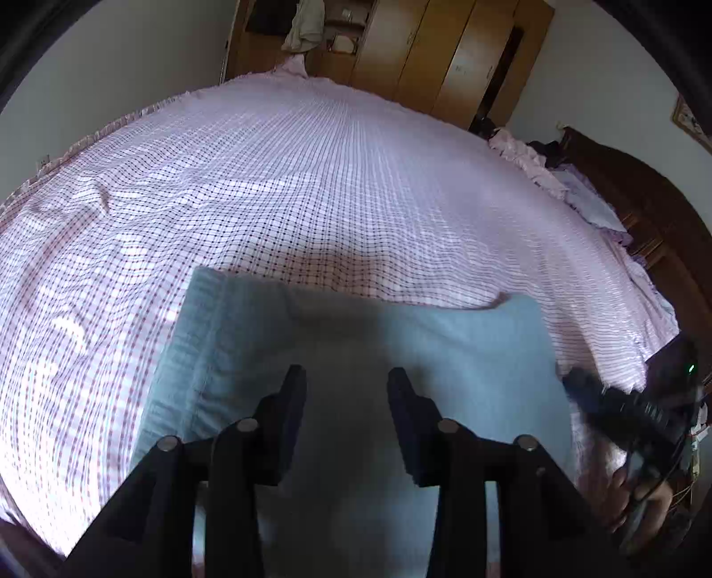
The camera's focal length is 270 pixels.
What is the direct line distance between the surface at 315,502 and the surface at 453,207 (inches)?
15.4
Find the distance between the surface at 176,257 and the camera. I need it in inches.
7.3
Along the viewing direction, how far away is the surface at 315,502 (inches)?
4.2
